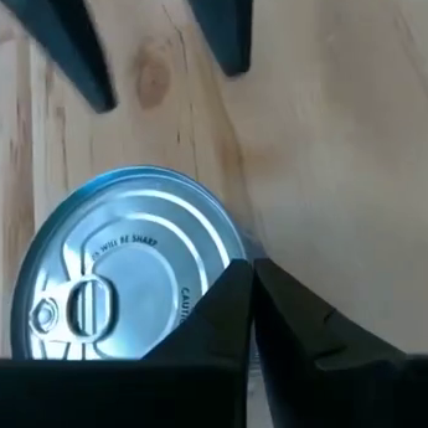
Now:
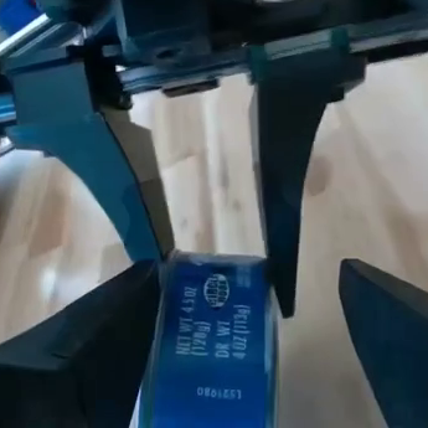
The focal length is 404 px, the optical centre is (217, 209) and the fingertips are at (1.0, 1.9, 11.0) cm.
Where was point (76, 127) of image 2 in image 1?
out of view
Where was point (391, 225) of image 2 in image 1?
[221, 153]
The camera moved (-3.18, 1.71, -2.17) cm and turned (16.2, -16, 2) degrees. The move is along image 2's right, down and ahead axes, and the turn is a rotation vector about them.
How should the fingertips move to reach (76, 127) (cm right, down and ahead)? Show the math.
Same point in image 1: out of view, so can't triangulate
Depth ~ 10.9 cm
Right of the camera = (x - centre x) * depth / focal length = (76 - 217) * 10.9 / 404 = -3.8 cm
Down from the camera = (y - centre y) * depth / focal length = (127 - 209) * 10.9 / 404 = -2.2 cm
Offset = (right, down, depth) - fingertips = (-3.8, -2.2, 10.9) - (1.0, 1.9, 11.0) = (-4.8, -4.1, -0.1) cm
Would closing now pinch that exact spot? no
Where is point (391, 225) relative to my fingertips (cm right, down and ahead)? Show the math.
Same point in image 1: (221, 153)
Lens distortion: small
Corrected for the turn = (221, 153) rotated by (-16.2, 16, -2) degrees = (338, 267)
Parallax in x = 338 - 391 = -53 px
Pixels from centre = 338 - 217 = 121 px
Depth = (focal length * move right - pixels from centre * move ahead) / parallax = (404 * (-3.18) - 121 * (-2.17)) / (-53) = (-1284.72 - (-262.57)) / (-53) = -1022.15 / (-53) = 19.3 cm
Right of the camera = (x - centre x) * depth / focal length = (391 - 217) * 19.3 / 404 = 8.3 cm
Down from the camera = (y - centre y) * depth / focal length = (225 - 209) * 19.3 / 404 = 0.8 cm
Offset = (right, down, depth) - fingertips = (8.3, 0.8, 19.3) - (1.0, 1.9, 11.0) = (7.3, -1.1, 8.3) cm
Would closing now pinch that exact spot? no
